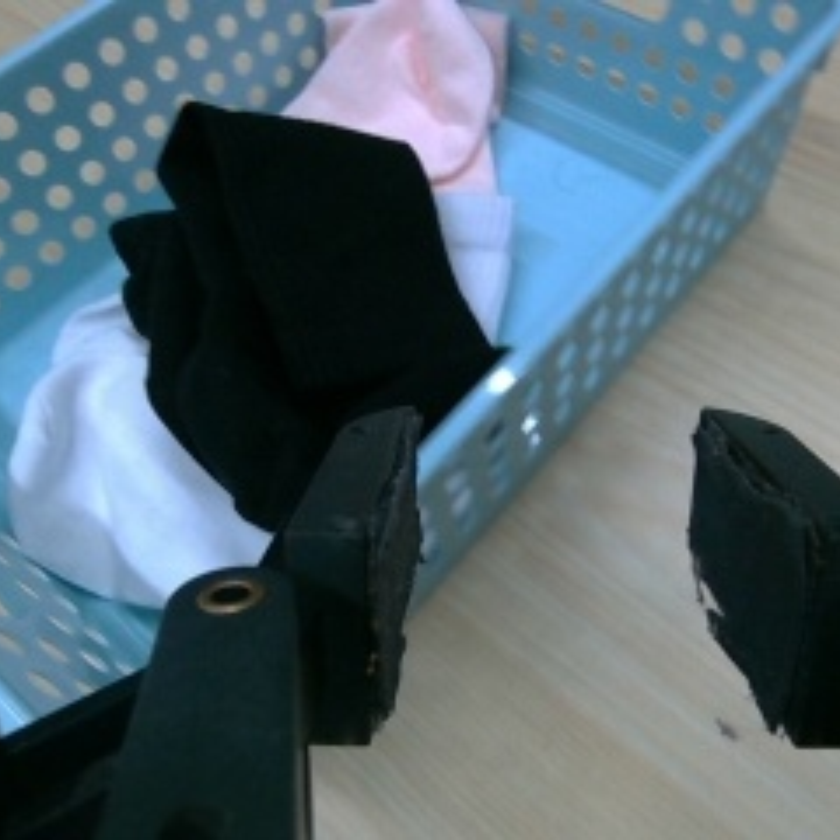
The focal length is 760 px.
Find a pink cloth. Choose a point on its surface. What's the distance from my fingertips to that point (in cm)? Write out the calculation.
Where the fingertips would meet: at (549, 463), depth ≈ 11.2 cm
Pink cloth: at (404, 85), depth ≈ 32.1 cm
Ahead = object depth - fingertip depth = 32.1 - 11.2 = 20.9 cm
Right of the fingertips ≈ -4.4 cm
Down from the fingertips ≈ -14.7 cm
Distance = √(ahead² + right² + down²) = √(20.9² + (-4.4)² + (-14.7)²) = 25.9 cm
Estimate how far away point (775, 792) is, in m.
0.196
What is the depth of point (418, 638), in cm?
22.3
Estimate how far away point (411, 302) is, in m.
0.243
